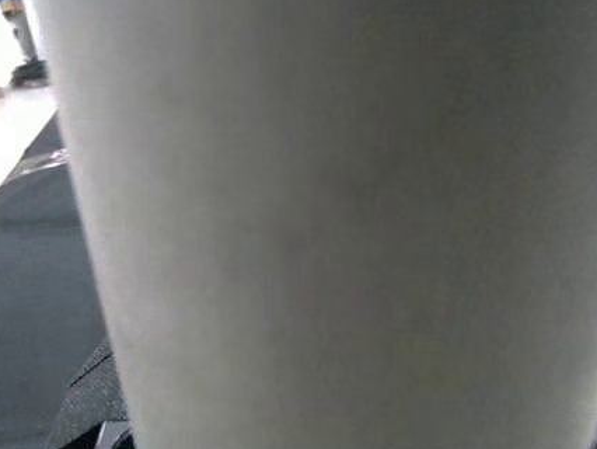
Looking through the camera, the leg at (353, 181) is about 4.7 centimeters away.
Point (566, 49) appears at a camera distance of 4.6 centimeters.
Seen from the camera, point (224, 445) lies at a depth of 6.1 centimeters.
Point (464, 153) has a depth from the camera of 4.7 centimeters.
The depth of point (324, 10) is 4.3 centimeters.
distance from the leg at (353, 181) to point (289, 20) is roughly 1.4 centimeters
